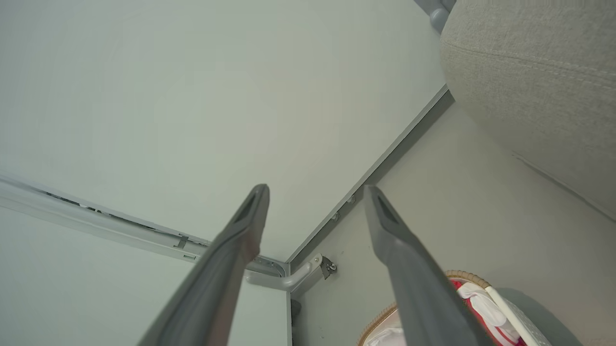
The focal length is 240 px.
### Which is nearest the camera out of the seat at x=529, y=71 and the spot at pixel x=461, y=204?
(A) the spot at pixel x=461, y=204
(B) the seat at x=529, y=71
(B)

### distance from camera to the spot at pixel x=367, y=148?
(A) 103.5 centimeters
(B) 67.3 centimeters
(B)

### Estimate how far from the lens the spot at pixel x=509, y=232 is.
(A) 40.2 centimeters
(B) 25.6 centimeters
(A)

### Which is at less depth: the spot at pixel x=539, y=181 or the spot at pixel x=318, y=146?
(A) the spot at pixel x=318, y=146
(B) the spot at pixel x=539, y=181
(B)

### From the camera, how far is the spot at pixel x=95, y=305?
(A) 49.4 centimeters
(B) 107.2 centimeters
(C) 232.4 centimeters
(A)

